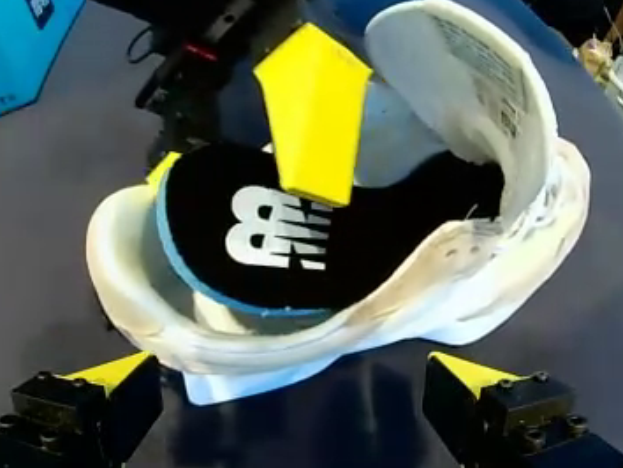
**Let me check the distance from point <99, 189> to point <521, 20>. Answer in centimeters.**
~52.8 cm.

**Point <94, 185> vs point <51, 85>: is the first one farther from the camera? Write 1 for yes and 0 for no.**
0

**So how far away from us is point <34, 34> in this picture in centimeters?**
~27.1 cm.

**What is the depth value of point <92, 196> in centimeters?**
~24.0 cm.

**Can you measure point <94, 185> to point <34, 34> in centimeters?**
~22.0 cm.

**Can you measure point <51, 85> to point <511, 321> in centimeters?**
~46.3 cm.

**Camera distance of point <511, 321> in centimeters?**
~20.8 cm.

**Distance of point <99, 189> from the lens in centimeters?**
~24.3 cm.

